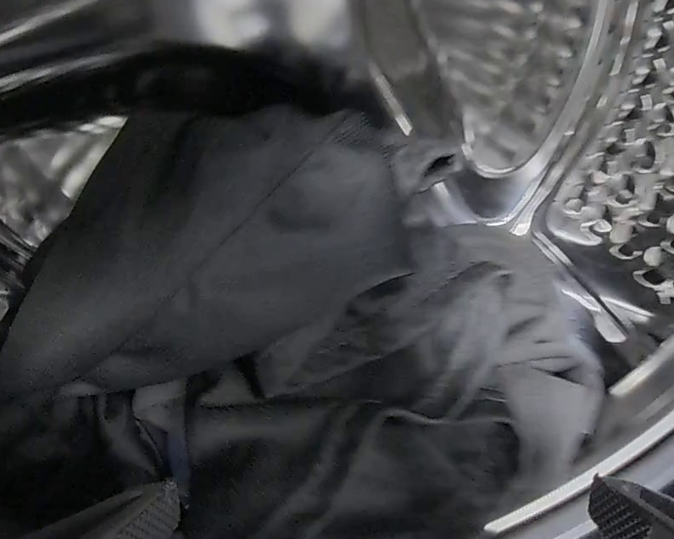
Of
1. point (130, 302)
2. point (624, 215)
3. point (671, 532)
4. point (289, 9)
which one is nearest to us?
point (671, 532)

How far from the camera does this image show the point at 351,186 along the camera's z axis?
14.2 centimetres

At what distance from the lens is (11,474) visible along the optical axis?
4.98 inches

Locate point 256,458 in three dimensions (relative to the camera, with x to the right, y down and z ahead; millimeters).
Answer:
(-26, 59, 132)

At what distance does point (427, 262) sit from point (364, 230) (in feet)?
0.118

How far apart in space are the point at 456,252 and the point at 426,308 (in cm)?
2.9

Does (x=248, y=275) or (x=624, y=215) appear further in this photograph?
(x=624, y=215)

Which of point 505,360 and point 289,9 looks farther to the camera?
point 289,9

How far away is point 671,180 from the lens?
0.231m

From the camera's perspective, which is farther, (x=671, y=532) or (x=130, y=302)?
(x=130, y=302)

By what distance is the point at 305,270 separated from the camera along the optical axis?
133 millimetres

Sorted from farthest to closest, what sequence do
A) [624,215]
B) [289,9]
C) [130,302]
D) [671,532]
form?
[624,215]
[289,9]
[130,302]
[671,532]

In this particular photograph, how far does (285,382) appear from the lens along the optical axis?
13.7 cm

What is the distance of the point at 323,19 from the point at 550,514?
243mm

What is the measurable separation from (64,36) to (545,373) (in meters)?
0.275

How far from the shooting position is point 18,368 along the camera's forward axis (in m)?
0.131

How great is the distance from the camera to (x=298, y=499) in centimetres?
12.3

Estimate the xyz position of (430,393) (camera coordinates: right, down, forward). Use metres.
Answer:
(0.031, 0.041, 0.142)

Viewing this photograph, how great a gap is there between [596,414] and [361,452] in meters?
0.093

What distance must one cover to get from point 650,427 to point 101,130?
30.2cm

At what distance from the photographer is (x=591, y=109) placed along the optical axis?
28.8cm

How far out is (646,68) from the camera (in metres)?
0.240

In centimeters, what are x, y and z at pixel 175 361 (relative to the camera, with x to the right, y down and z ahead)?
(-5.0, 2.8, 13.2)
